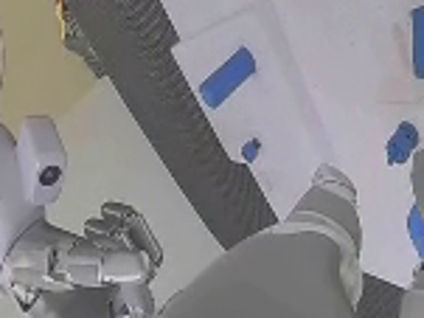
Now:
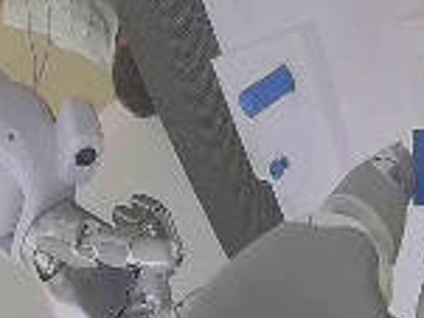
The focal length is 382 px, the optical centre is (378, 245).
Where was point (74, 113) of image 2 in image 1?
[33, 133]
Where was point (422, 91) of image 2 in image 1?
[388, 60]
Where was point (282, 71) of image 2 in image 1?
[242, 54]
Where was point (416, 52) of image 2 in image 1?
[377, 20]
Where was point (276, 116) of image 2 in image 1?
[242, 100]
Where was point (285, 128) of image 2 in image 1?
[252, 110]
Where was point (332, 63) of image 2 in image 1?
[291, 39]
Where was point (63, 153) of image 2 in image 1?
[27, 176]
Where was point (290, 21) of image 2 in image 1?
[244, 0]
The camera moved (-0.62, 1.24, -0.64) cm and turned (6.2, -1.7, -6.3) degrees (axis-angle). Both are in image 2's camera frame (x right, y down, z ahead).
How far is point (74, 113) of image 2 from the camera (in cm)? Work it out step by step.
Match in image 1: (33, 133)
Lens distortion: too large to triangulate
Depth by eye ≈ 22.7 cm
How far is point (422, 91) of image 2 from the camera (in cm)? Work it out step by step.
Match in image 1: (388, 60)
Lens distortion: too large to triangulate
Depth by eye ≈ 19.1 cm
